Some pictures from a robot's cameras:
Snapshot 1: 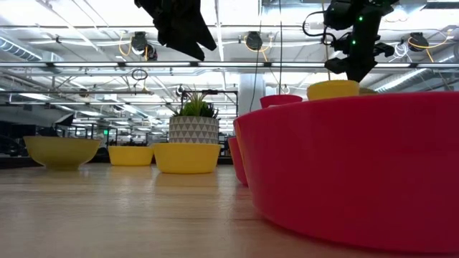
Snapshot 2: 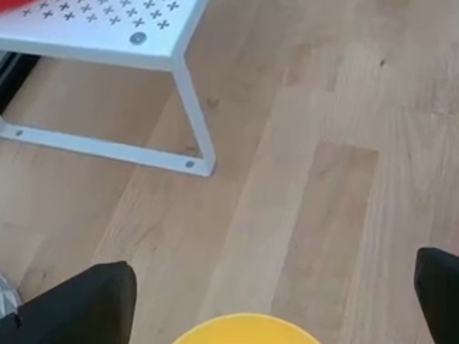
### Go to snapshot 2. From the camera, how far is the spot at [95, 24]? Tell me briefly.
The spot at [95, 24] lies at roughly 274mm from the camera.

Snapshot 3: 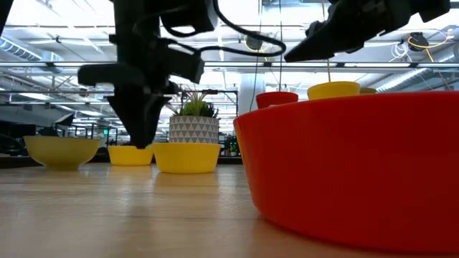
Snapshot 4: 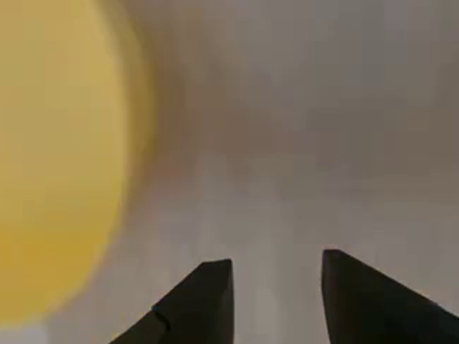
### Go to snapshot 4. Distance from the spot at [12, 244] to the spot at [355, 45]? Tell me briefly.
The vector from the spot at [355, 45] to the spot at [12, 244] has a length of 121mm.

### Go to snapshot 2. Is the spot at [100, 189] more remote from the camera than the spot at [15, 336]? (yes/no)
Yes

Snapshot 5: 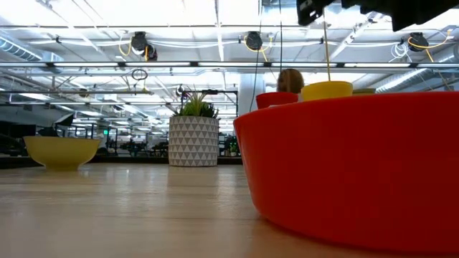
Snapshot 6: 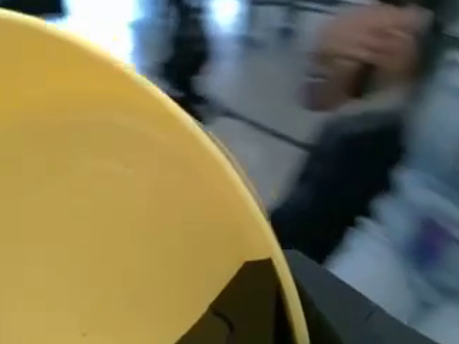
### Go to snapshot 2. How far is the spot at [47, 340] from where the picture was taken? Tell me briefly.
The spot at [47, 340] lies at roughly 66mm from the camera.

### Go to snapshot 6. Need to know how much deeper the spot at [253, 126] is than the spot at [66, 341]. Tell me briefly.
From the camera, the spot at [253, 126] is more distant than the spot at [66, 341] by 2545mm.

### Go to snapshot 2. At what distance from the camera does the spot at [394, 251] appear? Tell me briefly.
The distance from the camera to the spot at [394, 251] is 313mm.

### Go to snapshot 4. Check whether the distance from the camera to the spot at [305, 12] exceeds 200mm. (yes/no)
No

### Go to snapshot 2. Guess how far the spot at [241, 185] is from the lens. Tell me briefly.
Relative to the camera, the spot at [241, 185] sits at a depth of 358mm.

